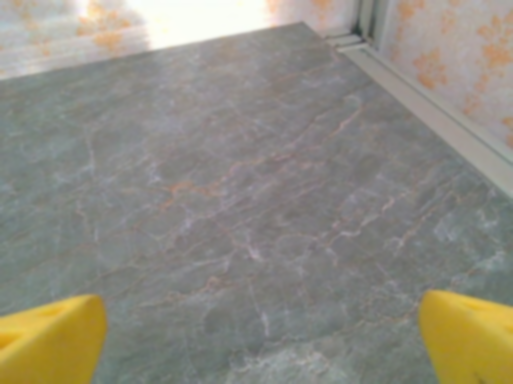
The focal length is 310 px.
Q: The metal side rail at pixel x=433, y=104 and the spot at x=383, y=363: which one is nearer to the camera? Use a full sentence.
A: Looking at the metal side rail at pixel x=433, y=104 and the spot at x=383, y=363, what sits nearer the lens is the spot at x=383, y=363.
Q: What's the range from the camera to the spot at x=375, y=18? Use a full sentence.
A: In camera coordinates, the spot at x=375, y=18 has a depth of 427 mm.
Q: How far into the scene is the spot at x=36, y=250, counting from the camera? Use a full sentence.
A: In camera coordinates, the spot at x=36, y=250 has a depth of 201 mm.
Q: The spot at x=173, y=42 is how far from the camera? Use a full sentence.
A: The spot at x=173, y=42 has a depth from the camera of 407 mm.
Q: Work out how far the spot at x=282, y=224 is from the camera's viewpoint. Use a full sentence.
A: The depth at the spot at x=282, y=224 is 202 mm.
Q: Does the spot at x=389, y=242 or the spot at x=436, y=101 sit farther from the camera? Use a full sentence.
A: Between the spot at x=436, y=101 and the spot at x=389, y=242, the one that lies farther from the camera is the spot at x=436, y=101.
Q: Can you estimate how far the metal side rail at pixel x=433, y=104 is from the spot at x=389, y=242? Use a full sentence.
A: The spot at x=389, y=242 and the metal side rail at pixel x=433, y=104 sit about 197 mm from each other.
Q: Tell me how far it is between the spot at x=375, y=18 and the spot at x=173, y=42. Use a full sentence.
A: A string stretched from the spot at x=375, y=18 to the spot at x=173, y=42 would measure 275 mm.
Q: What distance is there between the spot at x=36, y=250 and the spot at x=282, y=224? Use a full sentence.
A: The direct distance between the spot at x=36, y=250 and the spot at x=282, y=224 works out to 159 mm.
